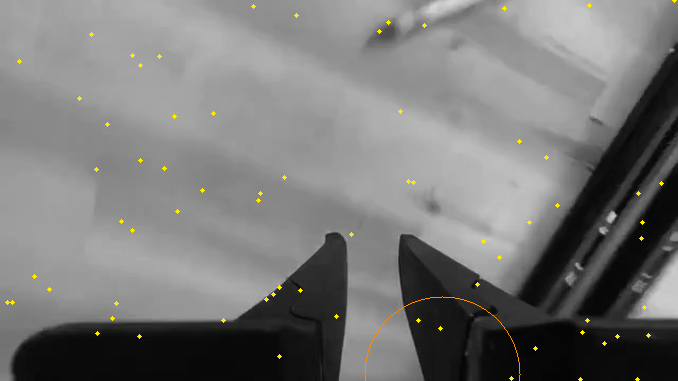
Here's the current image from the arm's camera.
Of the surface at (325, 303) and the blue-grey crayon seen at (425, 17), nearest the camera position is the surface at (325, 303).
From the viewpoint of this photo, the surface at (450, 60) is 177 millimeters away.
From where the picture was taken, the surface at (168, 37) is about 152 millimeters away.
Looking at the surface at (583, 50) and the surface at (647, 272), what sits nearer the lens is the surface at (583, 50).
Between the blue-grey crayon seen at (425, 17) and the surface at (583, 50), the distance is 94 millimeters.
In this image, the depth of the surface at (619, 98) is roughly 201 millimeters.
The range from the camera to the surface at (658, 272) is 228 millimeters.
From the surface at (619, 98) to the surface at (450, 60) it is 110 millimeters.
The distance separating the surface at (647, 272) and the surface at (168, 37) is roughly 315 millimeters.
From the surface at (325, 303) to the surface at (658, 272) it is 271 millimeters.
